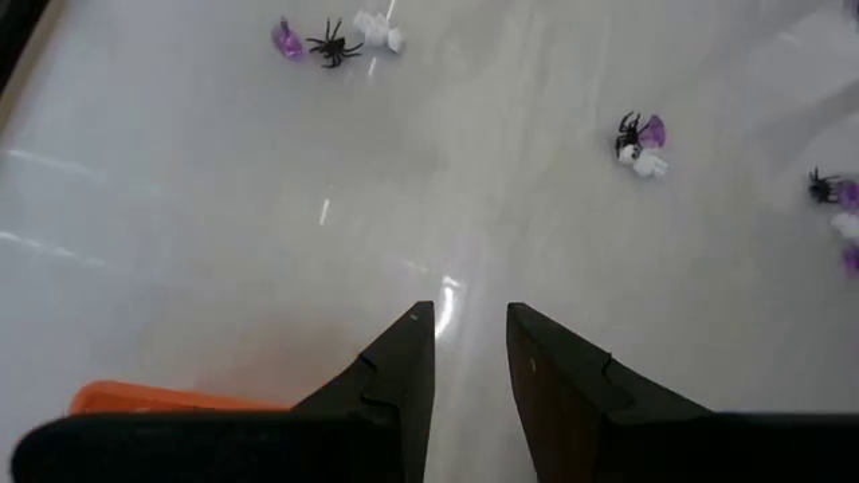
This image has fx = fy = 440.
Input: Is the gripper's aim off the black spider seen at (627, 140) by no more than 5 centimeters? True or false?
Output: False
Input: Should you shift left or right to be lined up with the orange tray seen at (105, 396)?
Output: left
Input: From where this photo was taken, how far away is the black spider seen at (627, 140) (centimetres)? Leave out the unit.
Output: 31.0
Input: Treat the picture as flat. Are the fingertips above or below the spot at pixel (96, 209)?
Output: Below
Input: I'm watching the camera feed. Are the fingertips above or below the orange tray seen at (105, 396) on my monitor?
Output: Above
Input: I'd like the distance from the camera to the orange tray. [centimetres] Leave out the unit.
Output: 17.2
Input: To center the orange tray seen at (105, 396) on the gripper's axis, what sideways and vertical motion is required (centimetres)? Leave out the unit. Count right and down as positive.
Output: [-14.1, 6.0]
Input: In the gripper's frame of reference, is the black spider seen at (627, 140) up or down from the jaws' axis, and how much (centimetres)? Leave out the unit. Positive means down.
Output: -2.1
